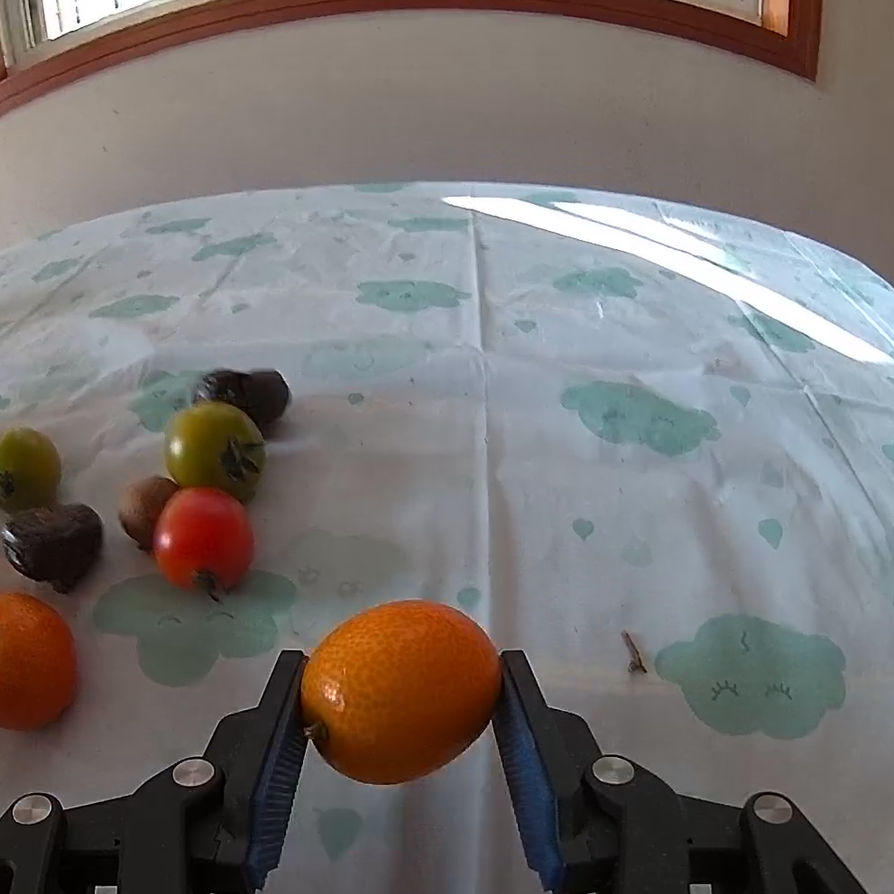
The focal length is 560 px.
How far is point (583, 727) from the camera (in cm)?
8.9
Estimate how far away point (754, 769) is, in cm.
12.1
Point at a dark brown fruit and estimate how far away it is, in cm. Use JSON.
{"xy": [55, 544], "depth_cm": 15.9}
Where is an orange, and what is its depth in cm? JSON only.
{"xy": [401, 686], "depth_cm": 9.5}
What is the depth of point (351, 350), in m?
0.260
